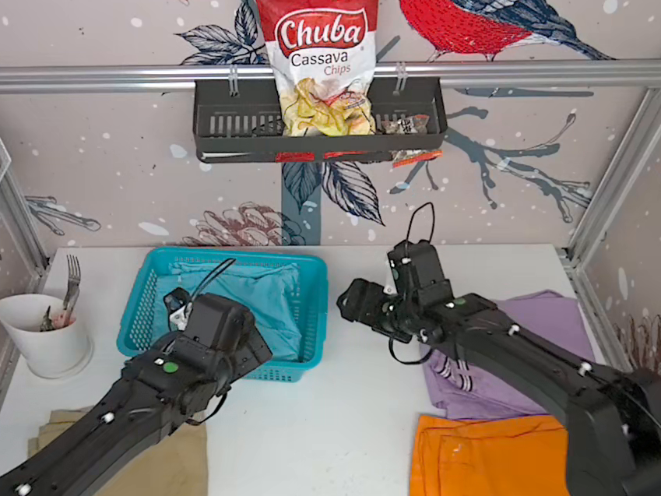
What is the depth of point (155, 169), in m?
1.13
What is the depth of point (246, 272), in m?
1.10
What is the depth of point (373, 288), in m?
0.85
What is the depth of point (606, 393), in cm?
51.5
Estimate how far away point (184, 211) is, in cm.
121.1
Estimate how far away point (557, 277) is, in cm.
121.4
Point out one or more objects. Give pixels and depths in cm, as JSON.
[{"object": "metal utensils in cup", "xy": [65, 316], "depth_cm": 102.0}]
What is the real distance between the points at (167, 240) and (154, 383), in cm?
72.6
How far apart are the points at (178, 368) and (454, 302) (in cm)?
35.0
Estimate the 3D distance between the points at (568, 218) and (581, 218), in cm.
2.9
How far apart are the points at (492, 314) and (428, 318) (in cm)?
7.5
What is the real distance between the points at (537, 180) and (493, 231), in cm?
13.8
